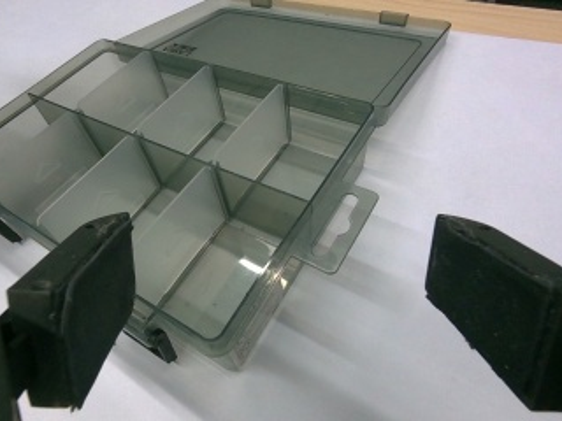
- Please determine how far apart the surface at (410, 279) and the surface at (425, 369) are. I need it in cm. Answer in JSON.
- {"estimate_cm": 3.8}
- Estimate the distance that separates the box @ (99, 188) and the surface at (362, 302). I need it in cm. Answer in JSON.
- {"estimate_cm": 13.2}
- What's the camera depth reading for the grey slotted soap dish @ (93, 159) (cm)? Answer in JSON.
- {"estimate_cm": null}
